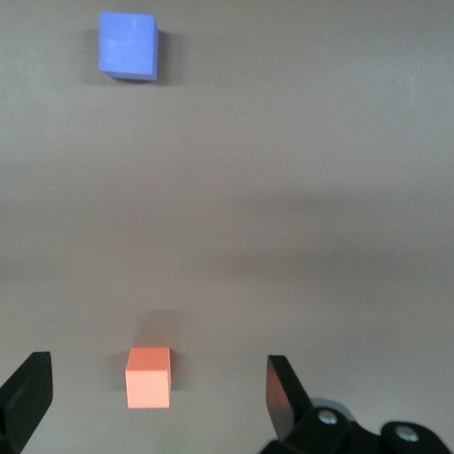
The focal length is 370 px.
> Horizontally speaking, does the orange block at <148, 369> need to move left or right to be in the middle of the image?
right
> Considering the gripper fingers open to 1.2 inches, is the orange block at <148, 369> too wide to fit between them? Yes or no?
yes
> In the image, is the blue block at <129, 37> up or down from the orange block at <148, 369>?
up
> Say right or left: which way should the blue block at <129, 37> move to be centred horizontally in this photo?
right
